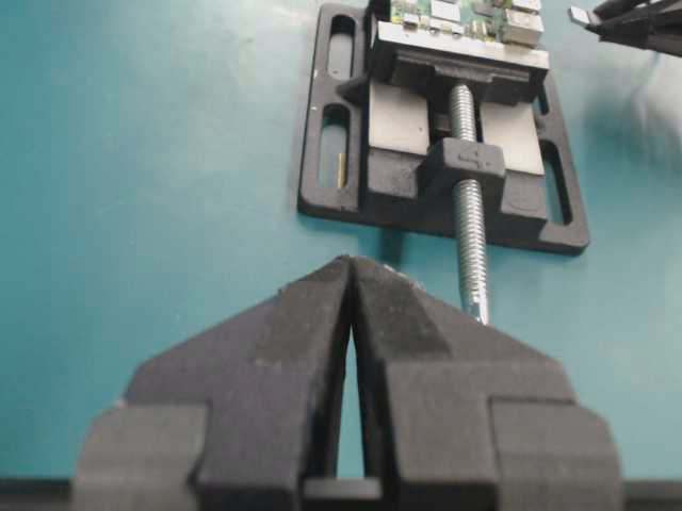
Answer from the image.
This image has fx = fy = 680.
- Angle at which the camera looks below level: 51°
